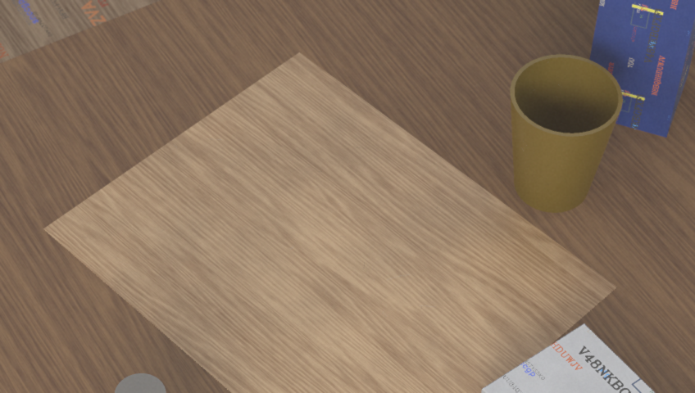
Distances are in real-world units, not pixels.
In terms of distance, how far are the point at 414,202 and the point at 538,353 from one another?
18.7 centimetres

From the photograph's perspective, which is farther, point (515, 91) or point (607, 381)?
point (515, 91)

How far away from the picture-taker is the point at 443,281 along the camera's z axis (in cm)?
137.2

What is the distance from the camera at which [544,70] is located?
54.67 inches

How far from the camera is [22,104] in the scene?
147.2 centimetres

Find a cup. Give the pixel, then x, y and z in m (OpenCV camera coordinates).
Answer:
(561, 107), at (0.159, -0.066, 1.415)

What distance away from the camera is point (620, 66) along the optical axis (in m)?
1.430

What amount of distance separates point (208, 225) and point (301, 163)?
92mm

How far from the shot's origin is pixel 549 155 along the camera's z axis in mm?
1357

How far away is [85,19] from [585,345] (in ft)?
4.845

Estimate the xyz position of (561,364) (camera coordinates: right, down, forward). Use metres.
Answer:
(0.144, 0.113, 1.277)

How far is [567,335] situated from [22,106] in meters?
0.467

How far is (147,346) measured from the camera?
132.8 cm

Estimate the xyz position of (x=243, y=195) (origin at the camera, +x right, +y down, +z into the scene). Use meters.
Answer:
(-0.078, -0.001, 1.418)

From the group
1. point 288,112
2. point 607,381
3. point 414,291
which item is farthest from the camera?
point 288,112

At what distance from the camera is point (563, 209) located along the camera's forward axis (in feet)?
4.639

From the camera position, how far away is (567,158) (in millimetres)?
1357

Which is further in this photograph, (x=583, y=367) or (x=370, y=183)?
(x=370, y=183)
